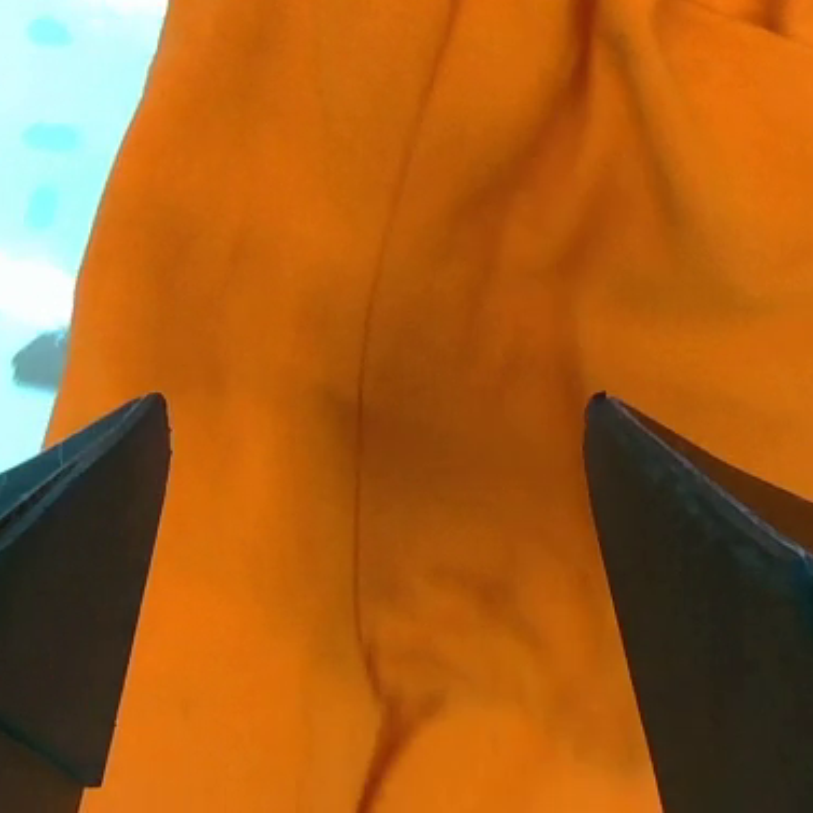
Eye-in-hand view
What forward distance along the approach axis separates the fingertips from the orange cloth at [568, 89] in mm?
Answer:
60 millimeters
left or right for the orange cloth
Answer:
right
